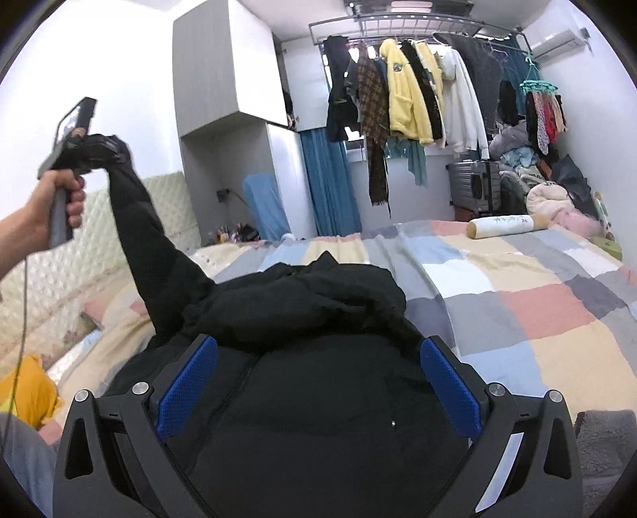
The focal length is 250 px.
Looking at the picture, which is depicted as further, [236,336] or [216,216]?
[216,216]

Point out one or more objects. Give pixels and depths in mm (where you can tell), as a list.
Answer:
- patchwork quilt (518, 287): 417 mm
- suitcase (474, 185): 1503 mm
- cylindrical bolster (506, 225): 682 mm
- sleeve (147, 243): 375 mm
- cream quilted headboard (48, 255)
- large black padded jacket (319, 359): 333 mm

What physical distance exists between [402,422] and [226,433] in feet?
0.632

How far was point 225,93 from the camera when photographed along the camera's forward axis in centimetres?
102.4

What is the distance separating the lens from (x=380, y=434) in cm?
20.2

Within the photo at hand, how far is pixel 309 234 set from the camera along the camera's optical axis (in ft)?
6.957

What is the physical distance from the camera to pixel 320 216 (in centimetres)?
228.5

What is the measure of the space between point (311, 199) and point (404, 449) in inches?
87.81

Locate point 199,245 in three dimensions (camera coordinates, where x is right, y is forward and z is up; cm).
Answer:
(-68.9, 133.2, 12.1)

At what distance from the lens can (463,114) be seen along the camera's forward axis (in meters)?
1.057

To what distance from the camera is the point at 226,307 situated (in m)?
0.401

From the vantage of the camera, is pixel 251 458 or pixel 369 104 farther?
pixel 369 104

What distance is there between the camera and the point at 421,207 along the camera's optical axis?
2187 millimetres

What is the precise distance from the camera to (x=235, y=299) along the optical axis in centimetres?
41.6

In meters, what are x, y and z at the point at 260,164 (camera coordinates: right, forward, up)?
(-0.363, 1.498, 0.670)

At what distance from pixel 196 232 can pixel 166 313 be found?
101.0cm

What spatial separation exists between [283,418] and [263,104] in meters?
1.643
